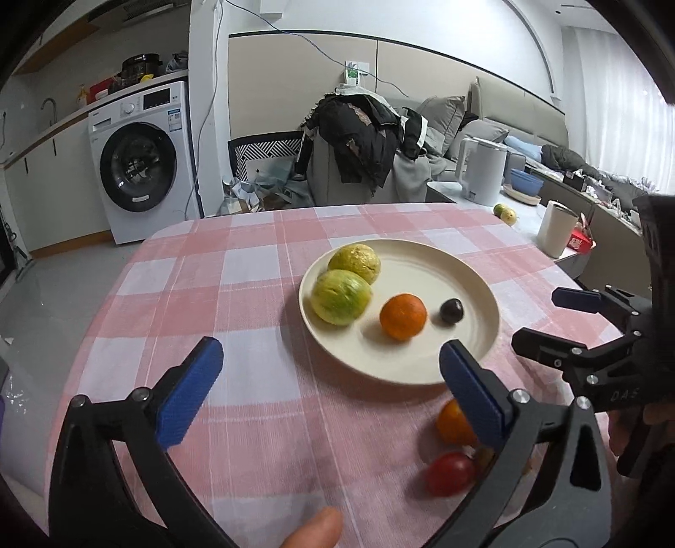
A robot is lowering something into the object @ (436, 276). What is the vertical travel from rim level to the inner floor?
Roughly 2cm.

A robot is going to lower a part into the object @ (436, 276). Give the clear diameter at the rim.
Roughly 19cm.

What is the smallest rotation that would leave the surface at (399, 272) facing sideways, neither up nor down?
Roughly 84 deg.

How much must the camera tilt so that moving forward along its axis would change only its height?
Roughly 53 deg.

